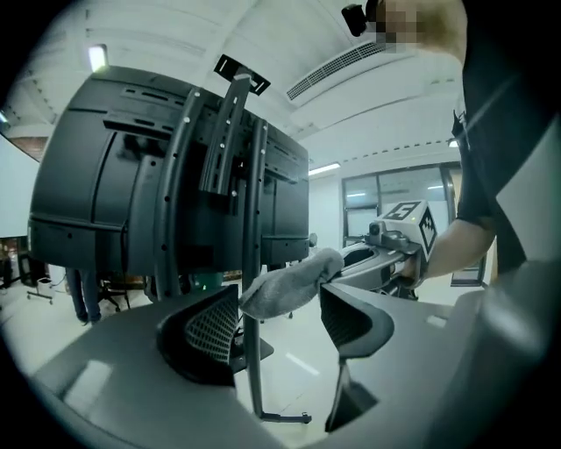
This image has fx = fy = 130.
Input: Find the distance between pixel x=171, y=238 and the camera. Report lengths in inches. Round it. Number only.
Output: 9
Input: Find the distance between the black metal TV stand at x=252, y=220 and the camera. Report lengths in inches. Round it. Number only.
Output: 14
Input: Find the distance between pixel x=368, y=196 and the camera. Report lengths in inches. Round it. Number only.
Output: 122
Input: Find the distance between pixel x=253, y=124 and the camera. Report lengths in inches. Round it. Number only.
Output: 15
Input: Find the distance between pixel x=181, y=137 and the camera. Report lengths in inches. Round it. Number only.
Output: 9
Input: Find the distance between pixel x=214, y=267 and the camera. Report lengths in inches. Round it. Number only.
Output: 14
